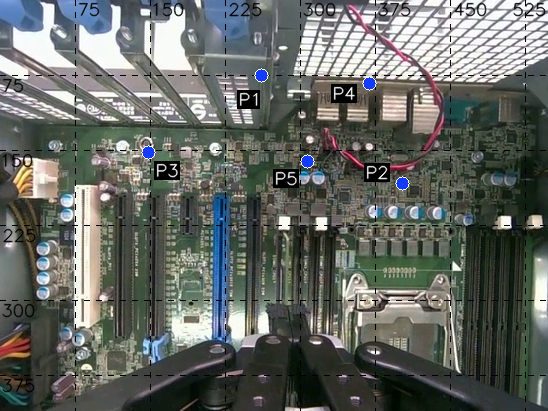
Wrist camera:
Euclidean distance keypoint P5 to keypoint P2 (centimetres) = 6.4
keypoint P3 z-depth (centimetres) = 21.3
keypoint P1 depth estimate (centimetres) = 12.2
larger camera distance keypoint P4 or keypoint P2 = keypoint P2
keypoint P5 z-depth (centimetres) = 21.6
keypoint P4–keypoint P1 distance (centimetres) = 8.5
